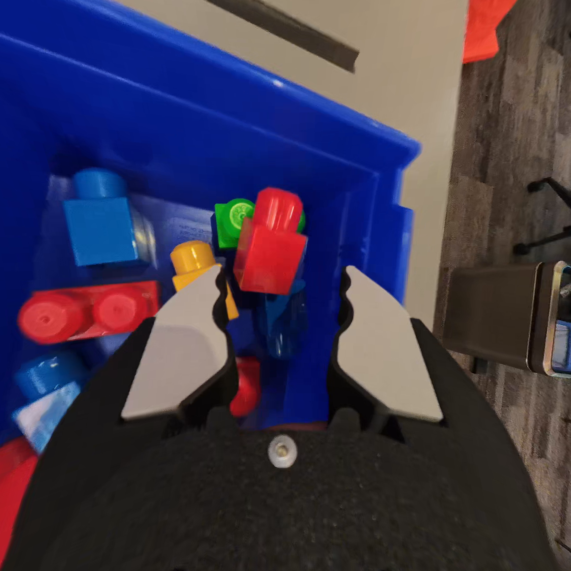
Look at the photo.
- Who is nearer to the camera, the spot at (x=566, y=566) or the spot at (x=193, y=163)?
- the spot at (x=193, y=163)
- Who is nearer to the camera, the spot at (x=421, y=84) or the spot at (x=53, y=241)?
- the spot at (x=53, y=241)
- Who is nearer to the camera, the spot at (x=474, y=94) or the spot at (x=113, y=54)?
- the spot at (x=113, y=54)
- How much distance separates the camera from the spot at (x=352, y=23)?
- 22.8 cm
